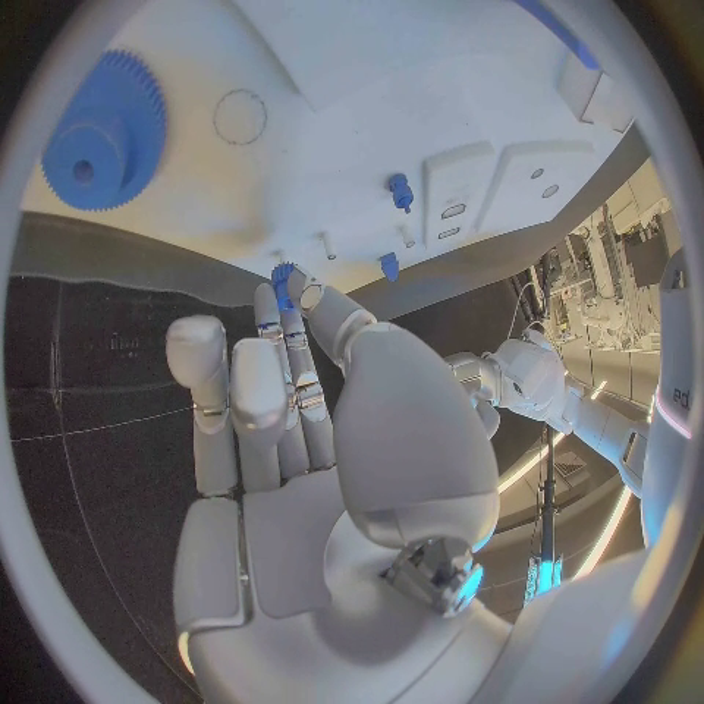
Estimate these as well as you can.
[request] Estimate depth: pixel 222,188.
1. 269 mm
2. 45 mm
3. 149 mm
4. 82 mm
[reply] 4
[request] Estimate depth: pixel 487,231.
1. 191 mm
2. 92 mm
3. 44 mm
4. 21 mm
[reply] 1
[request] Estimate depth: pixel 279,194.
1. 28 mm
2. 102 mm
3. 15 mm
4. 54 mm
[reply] 2
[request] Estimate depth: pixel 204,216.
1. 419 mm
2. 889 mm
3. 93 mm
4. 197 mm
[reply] 3
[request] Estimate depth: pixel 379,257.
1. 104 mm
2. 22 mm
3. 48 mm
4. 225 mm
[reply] 4
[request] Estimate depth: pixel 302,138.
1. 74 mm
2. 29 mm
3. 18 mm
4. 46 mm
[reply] 1
